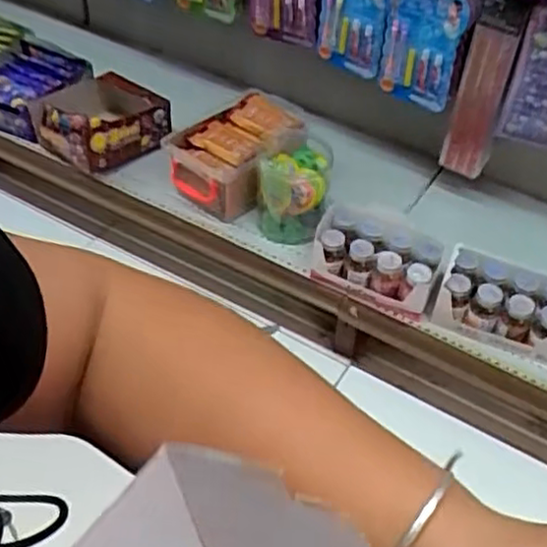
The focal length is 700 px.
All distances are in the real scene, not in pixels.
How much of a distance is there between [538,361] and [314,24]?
0.70 metres

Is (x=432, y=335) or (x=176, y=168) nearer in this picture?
(x=432, y=335)

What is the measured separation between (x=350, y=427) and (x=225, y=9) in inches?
49.27

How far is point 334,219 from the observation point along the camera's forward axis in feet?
3.70

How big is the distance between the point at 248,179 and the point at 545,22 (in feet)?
1.74

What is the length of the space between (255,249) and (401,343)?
30.1 cm

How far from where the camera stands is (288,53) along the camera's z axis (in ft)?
4.39

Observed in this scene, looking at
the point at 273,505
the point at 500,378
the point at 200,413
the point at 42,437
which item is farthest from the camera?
the point at 500,378

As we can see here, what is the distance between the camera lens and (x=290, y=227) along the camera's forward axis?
4.030 feet

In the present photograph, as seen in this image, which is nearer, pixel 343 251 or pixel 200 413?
pixel 200 413

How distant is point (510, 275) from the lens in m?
1.07

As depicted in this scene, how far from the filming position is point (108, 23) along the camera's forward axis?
164.2 centimetres

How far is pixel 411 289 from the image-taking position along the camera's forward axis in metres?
1.08

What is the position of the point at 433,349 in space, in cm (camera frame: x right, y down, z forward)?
(26.0, 12.4, 112.1)

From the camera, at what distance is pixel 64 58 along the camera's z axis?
4.846ft

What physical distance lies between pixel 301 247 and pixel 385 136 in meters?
0.40

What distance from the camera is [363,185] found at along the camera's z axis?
1.55 metres

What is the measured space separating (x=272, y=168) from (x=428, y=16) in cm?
35.3

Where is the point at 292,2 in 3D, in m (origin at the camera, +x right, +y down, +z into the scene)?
(0.035, -0.489, 1.252)

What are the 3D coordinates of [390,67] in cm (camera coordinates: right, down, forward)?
(19.4, -34.2, 113.9)

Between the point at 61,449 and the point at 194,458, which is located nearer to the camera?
the point at 194,458

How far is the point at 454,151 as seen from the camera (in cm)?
122.4

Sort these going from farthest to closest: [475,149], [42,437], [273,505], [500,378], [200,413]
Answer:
[475,149] > [500,378] > [42,437] > [200,413] > [273,505]
